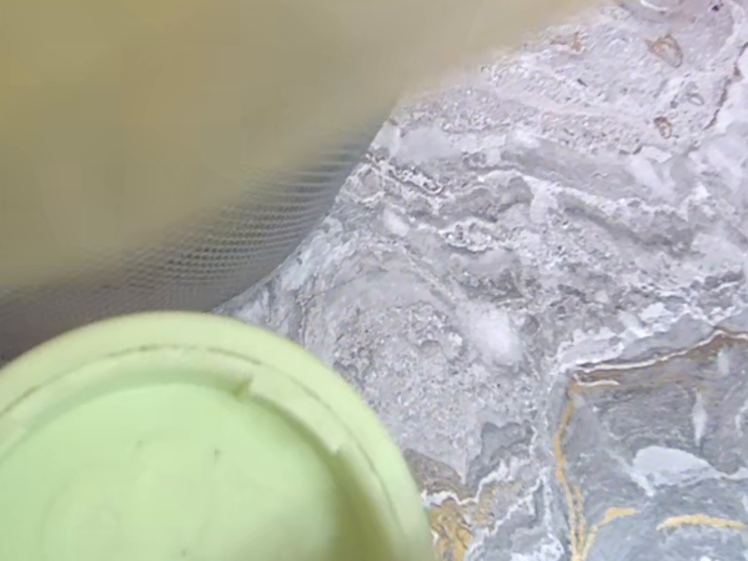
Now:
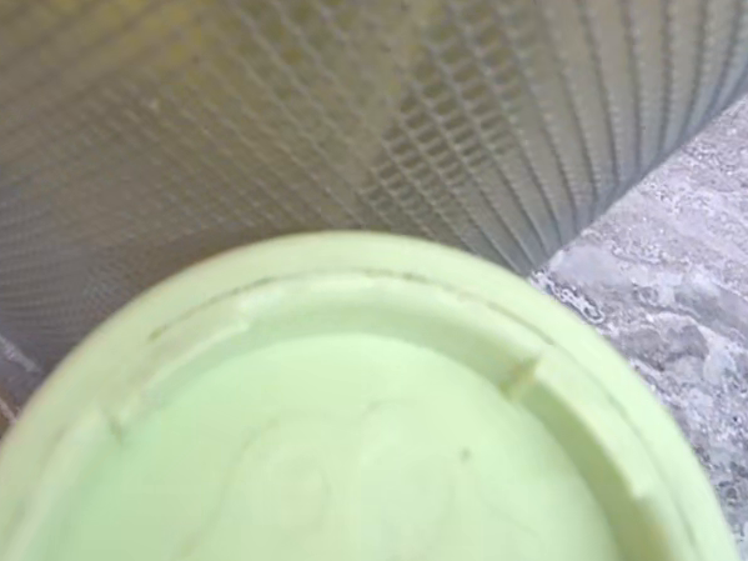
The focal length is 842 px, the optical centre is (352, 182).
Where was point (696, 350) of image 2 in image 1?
[522, 198]
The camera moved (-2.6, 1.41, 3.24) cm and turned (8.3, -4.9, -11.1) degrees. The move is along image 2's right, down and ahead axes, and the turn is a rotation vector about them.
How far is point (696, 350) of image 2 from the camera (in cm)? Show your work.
Match in image 1: (522, 198)
Lens distortion: small, but non-square pixels can throw off triangulation
Estimated depth: about 26.2 cm
